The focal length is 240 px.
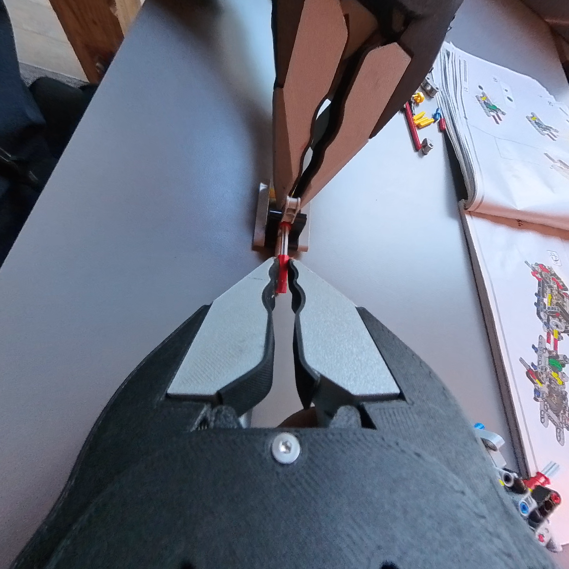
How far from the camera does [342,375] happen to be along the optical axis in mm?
69

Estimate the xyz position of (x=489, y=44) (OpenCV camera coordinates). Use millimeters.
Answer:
(305, -357, 356)

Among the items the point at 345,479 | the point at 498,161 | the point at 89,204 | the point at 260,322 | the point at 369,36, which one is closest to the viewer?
the point at 345,479

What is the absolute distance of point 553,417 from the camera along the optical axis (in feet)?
0.62

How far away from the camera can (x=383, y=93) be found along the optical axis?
5.21 inches

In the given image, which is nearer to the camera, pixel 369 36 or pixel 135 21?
pixel 369 36

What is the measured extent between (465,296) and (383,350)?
0.18 meters

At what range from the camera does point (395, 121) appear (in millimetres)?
254

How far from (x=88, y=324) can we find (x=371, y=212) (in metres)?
0.22

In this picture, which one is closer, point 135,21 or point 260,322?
point 260,322

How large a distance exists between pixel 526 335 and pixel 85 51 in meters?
1.29

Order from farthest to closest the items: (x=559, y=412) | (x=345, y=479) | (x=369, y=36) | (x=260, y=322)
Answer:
1. (x=559, y=412)
2. (x=369, y=36)
3. (x=260, y=322)
4. (x=345, y=479)

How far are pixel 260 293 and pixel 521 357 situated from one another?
0.771 feet

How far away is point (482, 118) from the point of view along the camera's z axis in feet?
0.93

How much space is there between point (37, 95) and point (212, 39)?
0.809 feet

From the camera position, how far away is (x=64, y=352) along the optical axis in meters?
0.13

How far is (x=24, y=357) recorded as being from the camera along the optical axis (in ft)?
0.41

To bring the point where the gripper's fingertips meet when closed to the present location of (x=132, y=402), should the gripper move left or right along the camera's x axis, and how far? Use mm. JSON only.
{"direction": "left", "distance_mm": 39}

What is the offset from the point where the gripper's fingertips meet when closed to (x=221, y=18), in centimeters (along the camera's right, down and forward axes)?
(-6.2, -24.7, 8.1)

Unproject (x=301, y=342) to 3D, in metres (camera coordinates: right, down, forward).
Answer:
(0.006, 0.019, 0.080)

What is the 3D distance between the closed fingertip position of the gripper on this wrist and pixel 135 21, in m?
0.26

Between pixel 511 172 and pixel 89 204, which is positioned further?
pixel 511 172

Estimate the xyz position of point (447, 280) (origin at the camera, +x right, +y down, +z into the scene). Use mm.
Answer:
(143, -4, 209)

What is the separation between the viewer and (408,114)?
0.842ft

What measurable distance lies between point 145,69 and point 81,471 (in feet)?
0.88

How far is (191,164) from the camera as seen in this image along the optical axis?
18.1cm

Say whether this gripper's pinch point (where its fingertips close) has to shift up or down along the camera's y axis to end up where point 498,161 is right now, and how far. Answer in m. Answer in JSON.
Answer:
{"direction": "up", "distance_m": 0.117}
